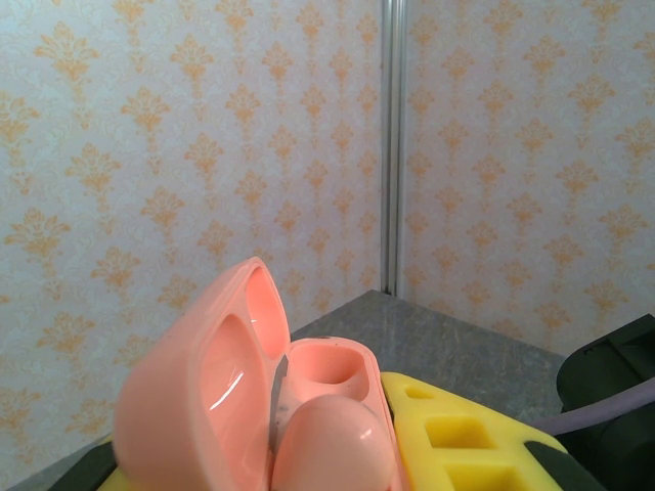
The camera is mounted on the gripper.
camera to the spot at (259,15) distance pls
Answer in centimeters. I'd say 57.1 centimeters.
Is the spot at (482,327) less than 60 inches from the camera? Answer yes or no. Yes
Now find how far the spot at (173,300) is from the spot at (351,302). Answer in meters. Roughly 0.402 meters.
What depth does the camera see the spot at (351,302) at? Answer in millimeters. The spot at (351,302) sits about 861 millimeters away.
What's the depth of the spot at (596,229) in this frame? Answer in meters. Somewhere near 0.629 meters.
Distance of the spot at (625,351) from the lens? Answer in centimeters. The depth is 20.3 centimeters.
